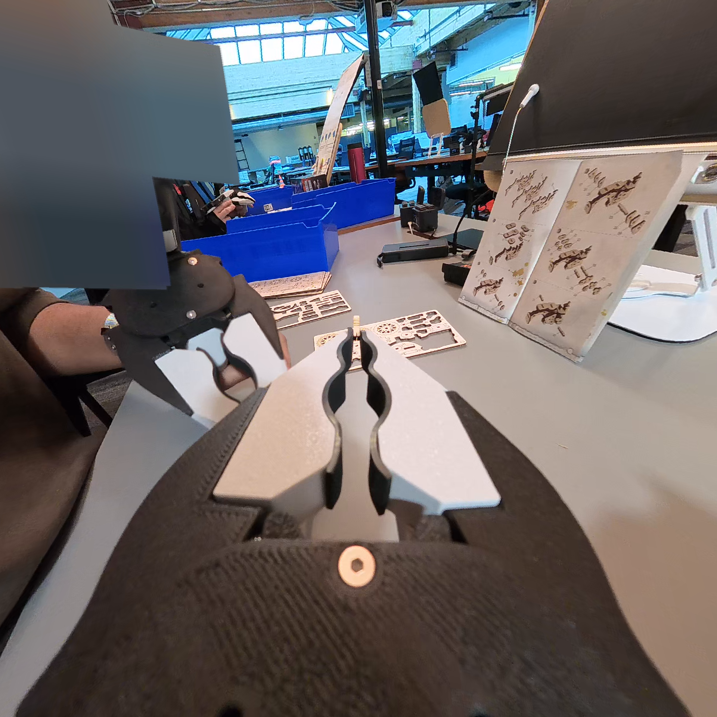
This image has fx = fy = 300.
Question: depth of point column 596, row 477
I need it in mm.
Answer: approx. 188 mm

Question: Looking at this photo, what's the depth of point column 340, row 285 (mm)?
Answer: approx. 541 mm

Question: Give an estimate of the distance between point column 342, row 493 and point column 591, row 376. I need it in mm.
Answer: approx. 232 mm

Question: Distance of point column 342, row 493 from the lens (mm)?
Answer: approx. 206 mm

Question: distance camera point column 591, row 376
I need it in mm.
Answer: approx. 259 mm

